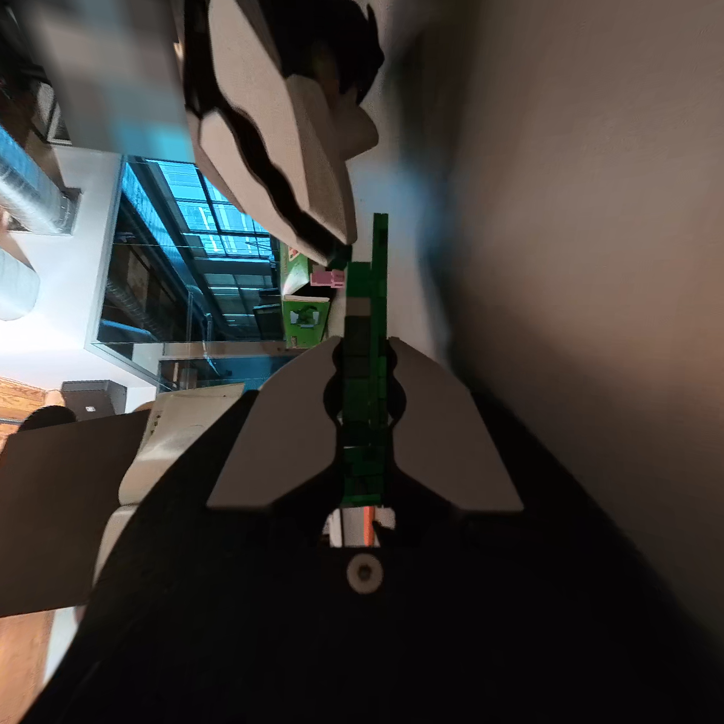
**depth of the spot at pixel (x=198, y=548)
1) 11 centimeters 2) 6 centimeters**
2

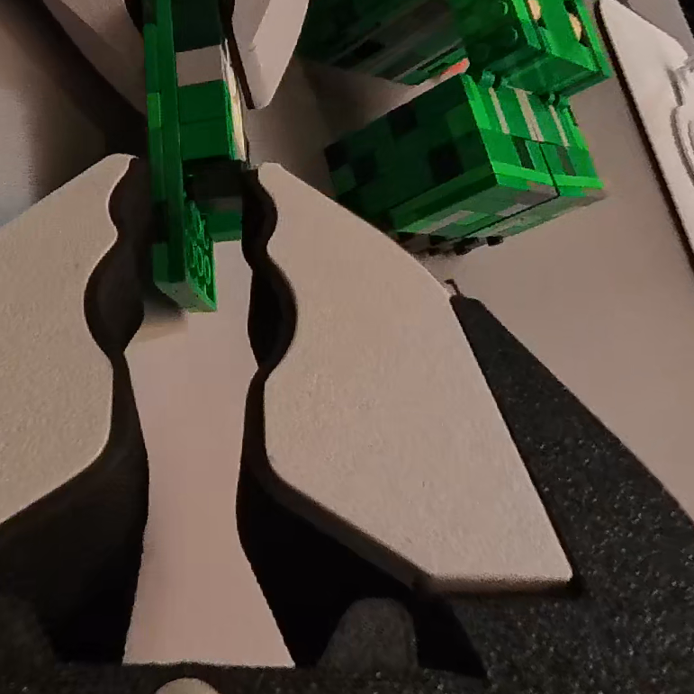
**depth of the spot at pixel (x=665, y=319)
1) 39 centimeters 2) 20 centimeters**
1

